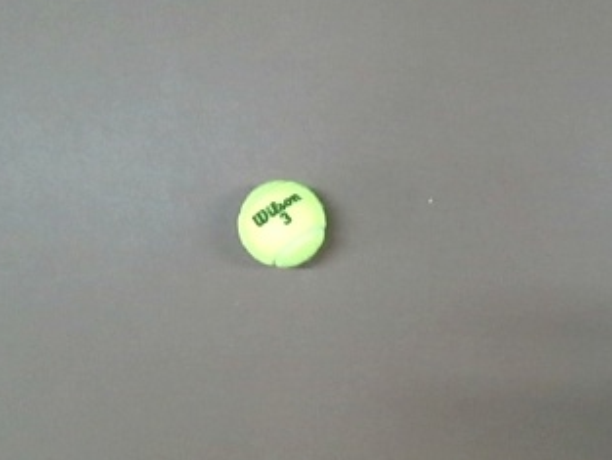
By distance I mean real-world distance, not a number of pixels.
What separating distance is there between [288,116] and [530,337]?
27.5cm

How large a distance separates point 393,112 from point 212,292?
214 millimetres

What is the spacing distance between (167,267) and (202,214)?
5.3 cm

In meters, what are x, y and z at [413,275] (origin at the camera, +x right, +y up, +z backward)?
(0.091, -0.038, -0.631)

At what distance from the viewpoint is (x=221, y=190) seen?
0.643m

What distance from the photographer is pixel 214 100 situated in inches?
25.32

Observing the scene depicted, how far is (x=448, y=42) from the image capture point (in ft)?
2.060

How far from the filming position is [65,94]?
652mm

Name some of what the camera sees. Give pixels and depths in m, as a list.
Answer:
- lettered ball [282,222]: 0.577 m

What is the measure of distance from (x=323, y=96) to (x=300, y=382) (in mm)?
240

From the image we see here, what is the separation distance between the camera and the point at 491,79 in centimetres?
62.5

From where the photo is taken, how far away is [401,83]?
0.631 meters

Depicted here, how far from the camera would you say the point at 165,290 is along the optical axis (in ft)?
2.121

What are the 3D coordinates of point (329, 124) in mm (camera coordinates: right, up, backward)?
(21, 88, -636)

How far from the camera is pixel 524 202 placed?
2.045 ft
